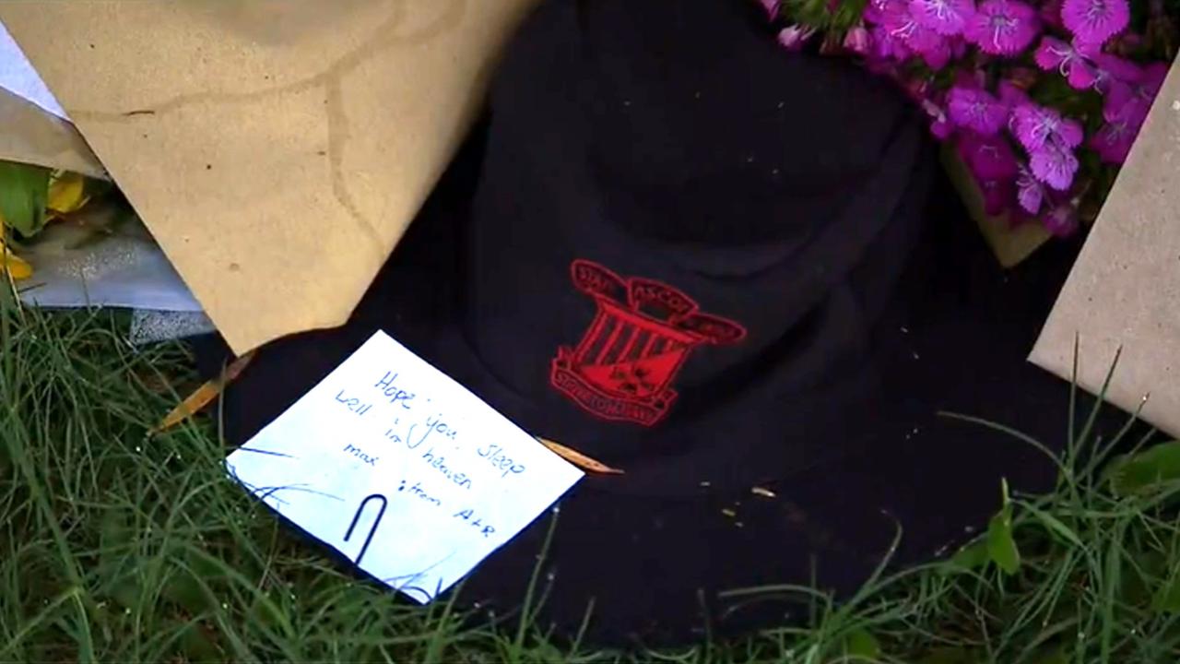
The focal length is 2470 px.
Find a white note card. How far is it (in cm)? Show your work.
Pixel: (403, 470)
Edges: (253, 438), (551, 503)
Size in the image = √((551 − 253)² + (503 − 438)²) = 305 px
Real size ≈ 10.8 cm
Distance from the camera = focal length × real size ÷ size in the image = 2470 × 10.8 ÷ 305 = 87.5 cm
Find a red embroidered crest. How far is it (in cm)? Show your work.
Pixel: (632, 345)
Edges: (569, 397), (690, 298)
Size in the image = √((690 − 569)² + (397 − 298)²) = 156 px
Real size ≈ 5.4 cm
Distance from the camera = focal length × real size ÷ size in the image = 2470 × 5.4 ÷ 156 = 85.5 cm
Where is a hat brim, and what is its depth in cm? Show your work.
Pixel: (767, 519)
Edges: (229, 433), (1057, 448)
Size in the image = √((1057 − 229)² + (448 − 433)²) = 828 px
Real size ≈ 29.7 cm
Distance from the camera = focal length × real size ÷ size in the image = 2470 × 29.7 ÷ 828 = 88.6 cm
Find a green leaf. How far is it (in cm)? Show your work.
Pixel: (1003, 538)
Edges: (1003, 482), (1006, 572)
Size in the image = √((1006 − 1003)² + (572 − 482)²) = 90 px
Real size ≈ 3.0 cm
Distance from the camera = focal length × real size ÷ size in the image = 2470 × 3.0 ÷ 90 = 82.3 cm
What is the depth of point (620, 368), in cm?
86.4
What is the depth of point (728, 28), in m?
0.868
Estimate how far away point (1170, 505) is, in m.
0.886
